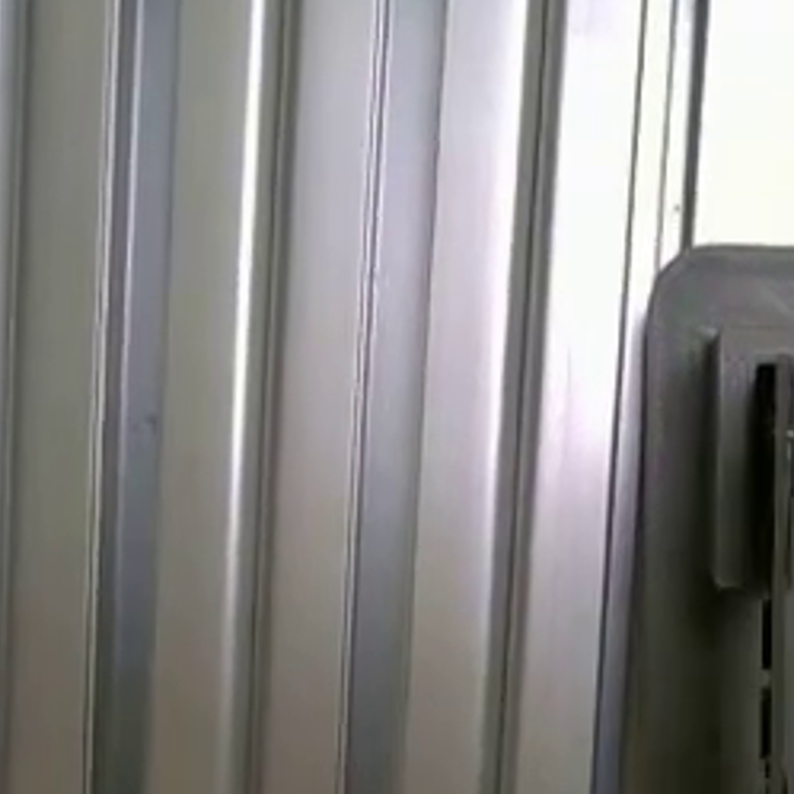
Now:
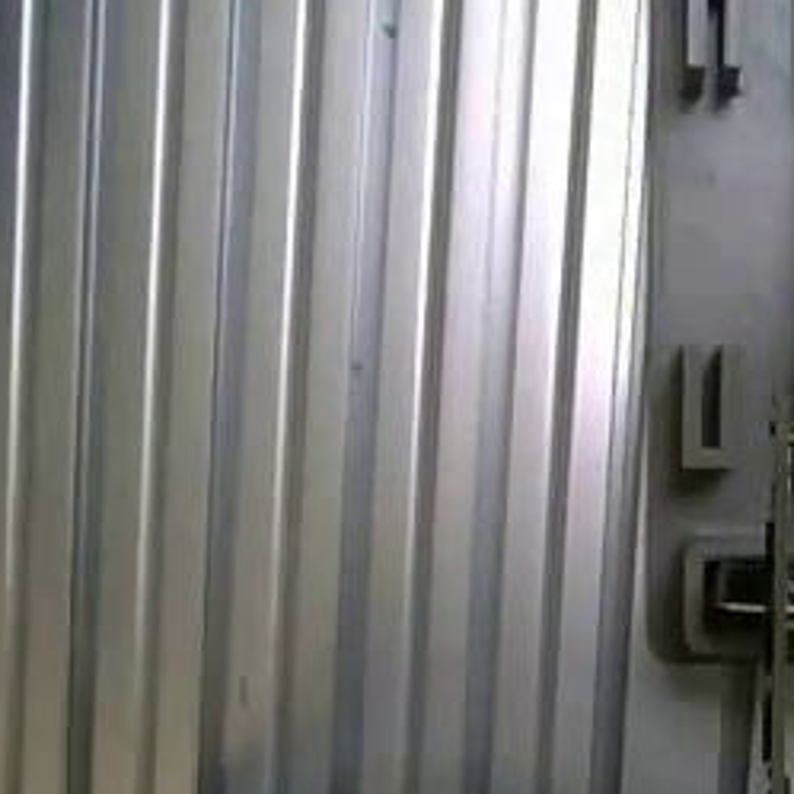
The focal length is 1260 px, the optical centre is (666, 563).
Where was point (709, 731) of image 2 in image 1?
out of view
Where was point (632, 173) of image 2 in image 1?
[609, 702]
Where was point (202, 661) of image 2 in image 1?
out of view
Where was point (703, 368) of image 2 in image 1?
out of view
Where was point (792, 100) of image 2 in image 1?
out of view
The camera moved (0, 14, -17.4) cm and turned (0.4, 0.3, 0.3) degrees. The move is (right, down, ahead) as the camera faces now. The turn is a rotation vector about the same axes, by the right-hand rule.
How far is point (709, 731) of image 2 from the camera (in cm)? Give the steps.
Same point in image 1: out of view, so can't triangulate
Depth by eye ≈ 38.6 cm
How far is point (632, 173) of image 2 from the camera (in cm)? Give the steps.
Same point in image 1: (609, 702)
Lens distortion: small
With the camera's turn undone = (609, 702) rotated by (-0.4, -0.3, -0.3) degrees = (603, 711)
Shift in y = 711 - 173 = 538 px
Pixels from centre = 711 - 563 = 148 px
Depth = (focal length * move down - pixels from centre * move ahead) / shift = (1260 * 14 - 148 * (-17.4)) / 538 = (17640 - (-2575.2)) / 538 = 20215.2 / 538 = 37.6 cm
